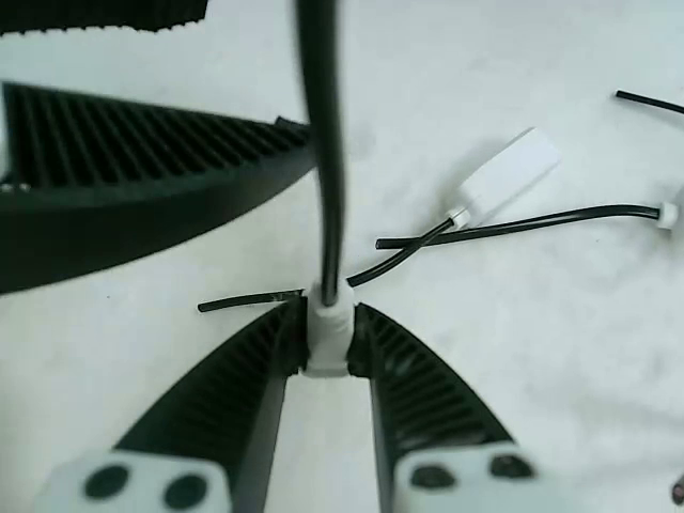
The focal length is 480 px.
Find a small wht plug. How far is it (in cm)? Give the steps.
Position in the image: (328, 340)
Endpoints: (306, 328), (353, 328)
Span in the image = 353 − 306 = 47 px
Real span ≈ 1.3 cm
Distance = focal length × real span ÷ span in the image = 480 × 1.3 ÷ 47 = 13.3 cm
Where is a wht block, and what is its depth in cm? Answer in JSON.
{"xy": [501, 170], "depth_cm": 23.3}
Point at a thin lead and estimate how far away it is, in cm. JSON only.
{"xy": [412, 245], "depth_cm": 23.1}
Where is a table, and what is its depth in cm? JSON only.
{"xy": [556, 353], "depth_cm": 20.8}
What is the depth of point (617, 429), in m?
0.191
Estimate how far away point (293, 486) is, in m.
0.201
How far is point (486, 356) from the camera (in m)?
0.213
